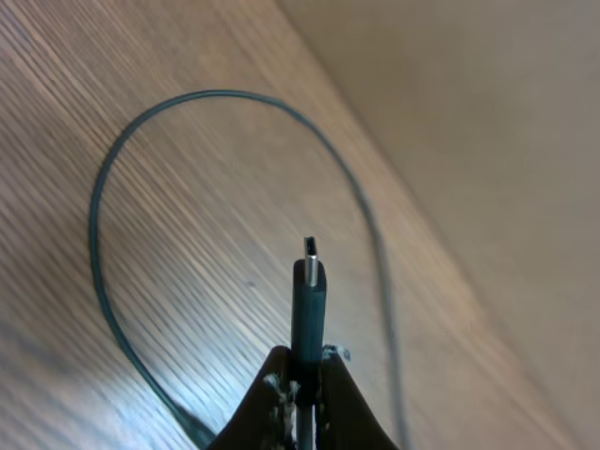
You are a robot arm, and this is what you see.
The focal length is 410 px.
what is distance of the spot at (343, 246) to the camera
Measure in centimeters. 30.4 centimeters.
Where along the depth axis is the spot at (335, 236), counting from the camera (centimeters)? 30.2 centimeters.
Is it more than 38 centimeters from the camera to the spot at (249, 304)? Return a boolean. False
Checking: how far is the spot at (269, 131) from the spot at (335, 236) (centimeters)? 9.0 centimeters.
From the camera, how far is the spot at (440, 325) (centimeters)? 33.1 centimeters.
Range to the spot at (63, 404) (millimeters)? 207 millimeters.
